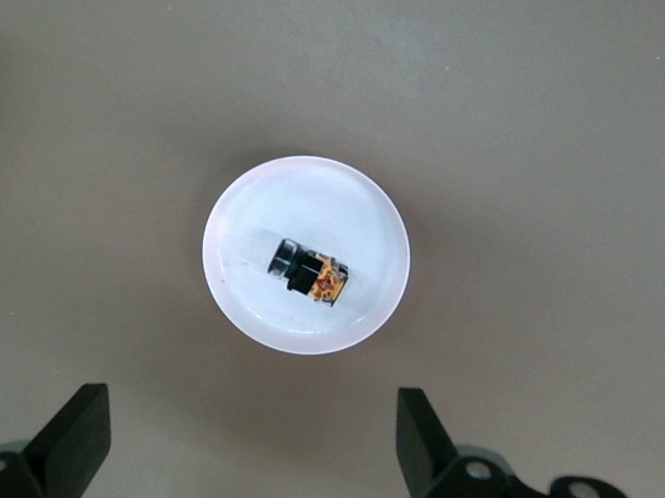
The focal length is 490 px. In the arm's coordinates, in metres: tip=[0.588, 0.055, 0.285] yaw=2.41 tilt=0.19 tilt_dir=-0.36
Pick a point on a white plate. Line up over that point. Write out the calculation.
White plate: pixel (319, 203)
Spot straight below the gripper: (329, 230)
Gap right in the image ~ -0.009 m
Gap up in the image ~ 0.025 m
Image right, in the arm's axes = (cos(yaw), sin(yaw)) = (cos(2.41), sin(2.41)) = (-0.744, 0.668)
Image up, in the arm's axes = (-sin(yaw), cos(yaw)) = (-0.668, -0.744)
Move = gap right * image right + gap up * image up = -0.009 * (-0.744, 0.668) + 0.025 * (-0.668, -0.744) = (-0.010, -0.025) m
Goal = tip + move = (0.588, 0.055) + (-0.010, -0.025) = (0.578, 0.030) m
Length of the move = sqrt((-0.010)**2 + (-0.025)**2) = 0.027 m
Lined up before moving (within 0.02 m)? 0.027 >= 0.02, so no
